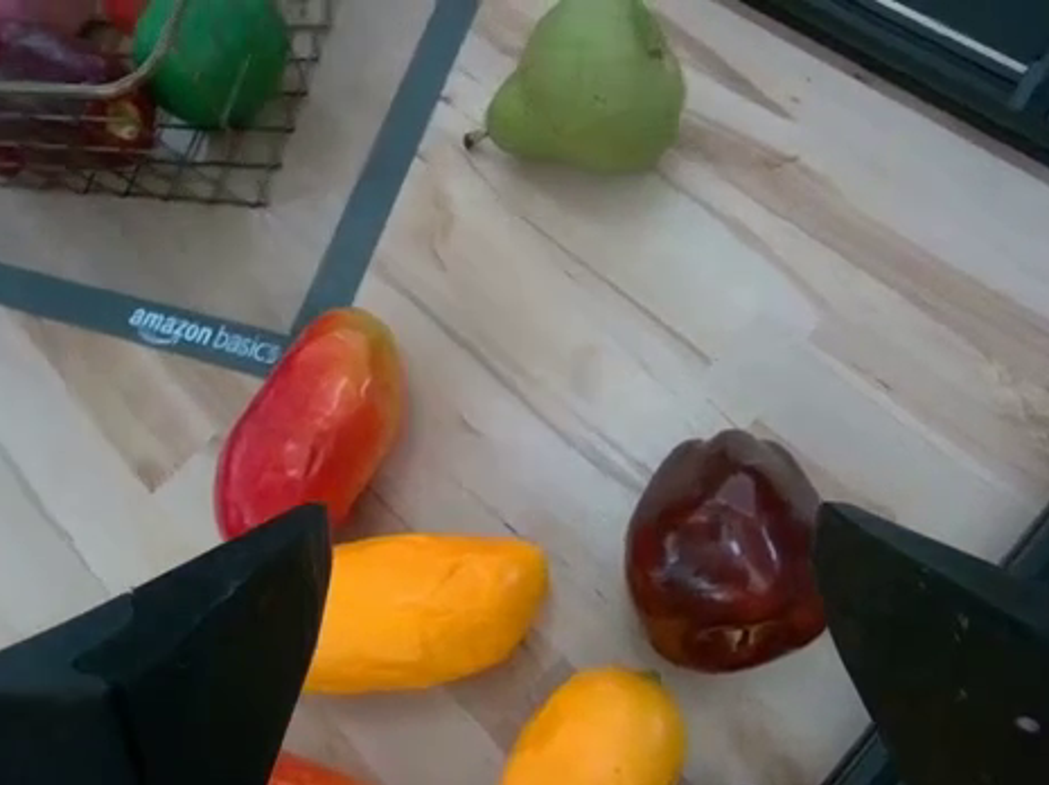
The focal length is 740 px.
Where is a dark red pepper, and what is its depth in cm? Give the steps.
Location: (720, 526)
Opposite edges: (716, 436), (729, 671)
Apparent span = √((729 - 716)² + (671 - 436)²) = 235 px
True span ≈ 8.2 cm
Distance = focal length · true span / apparent span = 740 · 8.2 / 235 = 25.8 cm
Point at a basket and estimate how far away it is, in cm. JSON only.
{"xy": [25, 134], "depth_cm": 39.3}
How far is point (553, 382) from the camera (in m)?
0.34
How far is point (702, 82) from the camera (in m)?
0.39
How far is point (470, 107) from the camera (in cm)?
40.5
